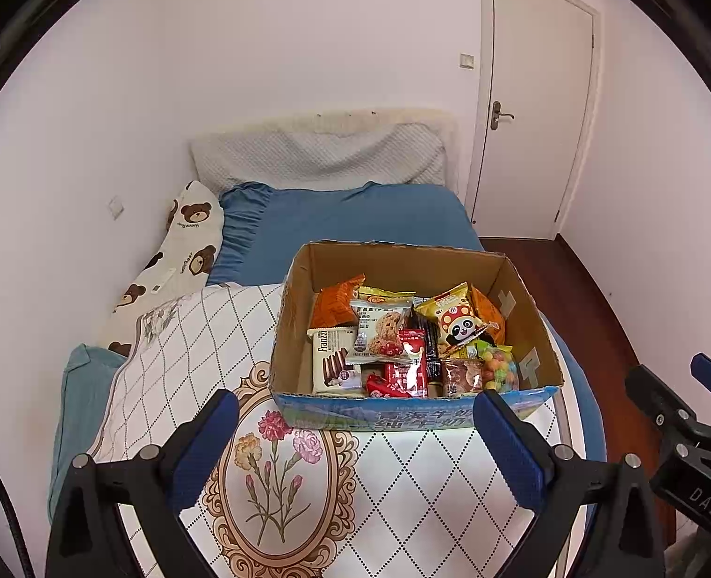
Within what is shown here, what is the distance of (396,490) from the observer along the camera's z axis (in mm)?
276

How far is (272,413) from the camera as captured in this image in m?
0.347

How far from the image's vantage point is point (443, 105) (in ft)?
4.873

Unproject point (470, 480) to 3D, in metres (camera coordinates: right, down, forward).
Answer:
(0.142, 0.233, 0.270)

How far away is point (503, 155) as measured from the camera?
170.6 centimetres

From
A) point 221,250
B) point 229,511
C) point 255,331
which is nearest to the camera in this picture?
point 229,511

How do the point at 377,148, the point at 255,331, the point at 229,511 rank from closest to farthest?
the point at 229,511 → the point at 255,331 → the point at 377,148

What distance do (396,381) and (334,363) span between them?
8.3cm

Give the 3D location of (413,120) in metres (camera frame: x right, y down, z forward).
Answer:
(0.356, -1.041, 1.511)

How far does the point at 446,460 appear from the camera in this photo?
0.295 metres

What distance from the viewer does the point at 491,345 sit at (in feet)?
1.248

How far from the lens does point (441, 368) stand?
0.362 metres

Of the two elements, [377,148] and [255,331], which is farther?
[377,148]

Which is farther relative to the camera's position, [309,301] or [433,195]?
[433,195]

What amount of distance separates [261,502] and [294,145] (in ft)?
5.381

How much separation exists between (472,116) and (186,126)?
179.4 centimetres

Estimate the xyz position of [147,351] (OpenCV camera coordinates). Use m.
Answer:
(-0.398, 0.113, 0.429)

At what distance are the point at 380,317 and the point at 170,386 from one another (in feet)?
1.164

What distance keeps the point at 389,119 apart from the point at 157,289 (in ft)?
4.993

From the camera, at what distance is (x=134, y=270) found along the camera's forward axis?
37.16 inches

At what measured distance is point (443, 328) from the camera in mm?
360

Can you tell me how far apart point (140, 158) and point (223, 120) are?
590 mm

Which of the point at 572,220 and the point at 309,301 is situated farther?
the point at 572,220
